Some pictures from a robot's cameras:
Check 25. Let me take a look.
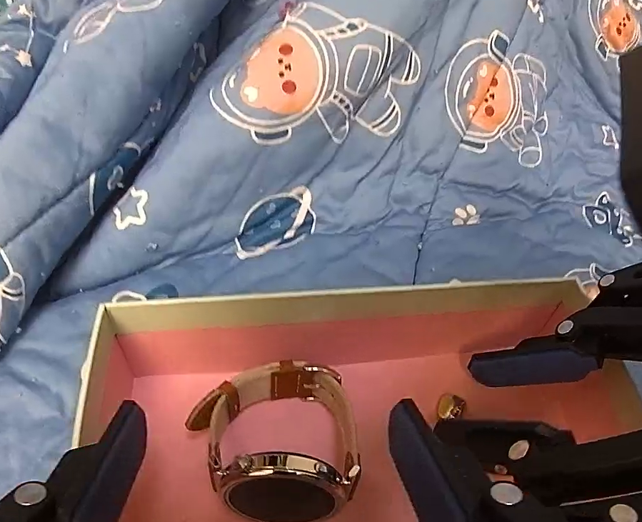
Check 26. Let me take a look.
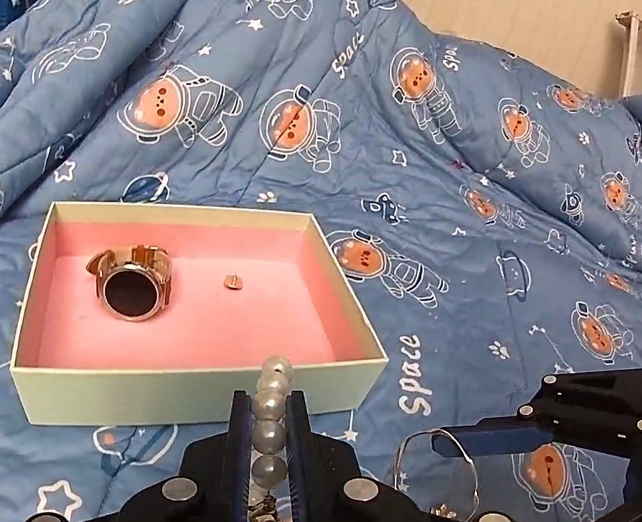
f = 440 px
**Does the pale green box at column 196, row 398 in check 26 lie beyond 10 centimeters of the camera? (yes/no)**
yes

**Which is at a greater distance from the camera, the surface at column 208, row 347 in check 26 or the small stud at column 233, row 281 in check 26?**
the small stud at column 233, row 281 in check 26

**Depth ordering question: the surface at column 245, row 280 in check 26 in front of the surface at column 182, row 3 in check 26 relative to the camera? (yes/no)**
yes

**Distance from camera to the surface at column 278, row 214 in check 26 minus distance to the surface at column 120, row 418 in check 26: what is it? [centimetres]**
13.3 centimeters

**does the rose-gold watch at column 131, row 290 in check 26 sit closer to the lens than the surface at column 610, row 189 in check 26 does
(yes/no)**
yes

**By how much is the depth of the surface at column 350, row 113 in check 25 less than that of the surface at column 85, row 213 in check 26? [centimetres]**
4.8 centimeters

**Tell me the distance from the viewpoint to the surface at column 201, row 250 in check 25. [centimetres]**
22.7 centimeters

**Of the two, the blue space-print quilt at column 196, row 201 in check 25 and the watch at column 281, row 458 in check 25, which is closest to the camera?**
the watch

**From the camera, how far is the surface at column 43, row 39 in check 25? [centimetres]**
21.7 centimeters

